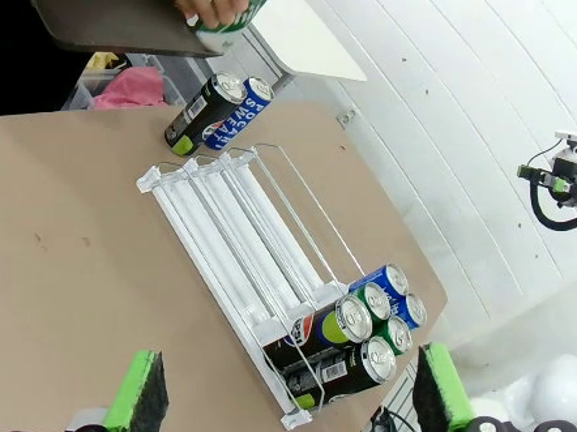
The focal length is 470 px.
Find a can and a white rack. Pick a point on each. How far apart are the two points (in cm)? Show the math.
Can: pixel (222, 94), depth ≈ 62.3 cm
White rack: pixel (265, 283), depth ≈ 65.9 cm
Offset in the image plane ≈ 26.5 cm
Depth offset = 65.9 - 62.3 = 3.6 cm
Straight-line distance = √(offset in the image plane² + depth offset²) = √(26.5² + 3.6²) = 26.7 cm
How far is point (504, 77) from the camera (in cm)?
164.3
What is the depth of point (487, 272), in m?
1.810
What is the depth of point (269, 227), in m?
0.732
